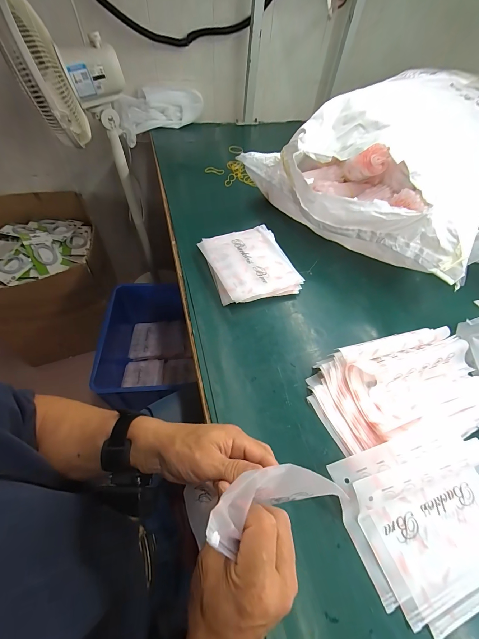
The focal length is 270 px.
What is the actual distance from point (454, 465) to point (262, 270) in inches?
16.29

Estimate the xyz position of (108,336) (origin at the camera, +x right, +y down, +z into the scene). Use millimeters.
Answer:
(-604, 79, 1250)

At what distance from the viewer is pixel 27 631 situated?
17.8 cm

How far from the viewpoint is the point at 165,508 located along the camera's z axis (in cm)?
49.5

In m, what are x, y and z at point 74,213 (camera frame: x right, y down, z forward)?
(-0.735, -0.471, 1.210)

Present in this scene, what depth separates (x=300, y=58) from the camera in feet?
3.351

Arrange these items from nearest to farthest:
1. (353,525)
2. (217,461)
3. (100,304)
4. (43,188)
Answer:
1. (217,461)
2. (353,525)
3. (100,304)
4. (43,188)

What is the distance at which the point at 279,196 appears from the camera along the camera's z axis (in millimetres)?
685

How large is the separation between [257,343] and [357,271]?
0.969 feet

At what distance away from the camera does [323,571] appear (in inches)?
11.88

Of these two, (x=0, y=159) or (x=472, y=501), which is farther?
(x=0, y=159)

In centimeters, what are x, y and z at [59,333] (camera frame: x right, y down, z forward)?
(-70.9, 5.6, 106.7)

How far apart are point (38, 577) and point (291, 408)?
0.314 m

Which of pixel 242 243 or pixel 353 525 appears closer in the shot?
pixel 353 525

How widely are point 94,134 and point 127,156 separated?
0.439ft

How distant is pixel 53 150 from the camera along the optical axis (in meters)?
1.025

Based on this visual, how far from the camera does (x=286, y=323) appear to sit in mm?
502

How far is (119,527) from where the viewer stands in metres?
0.346

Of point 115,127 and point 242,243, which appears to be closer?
point 242,243

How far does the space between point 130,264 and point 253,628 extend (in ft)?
5.223

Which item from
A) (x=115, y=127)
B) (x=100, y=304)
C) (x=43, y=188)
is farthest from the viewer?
(x=43, y=188)

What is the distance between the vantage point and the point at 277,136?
1128mm

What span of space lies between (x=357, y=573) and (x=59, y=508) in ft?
1.069
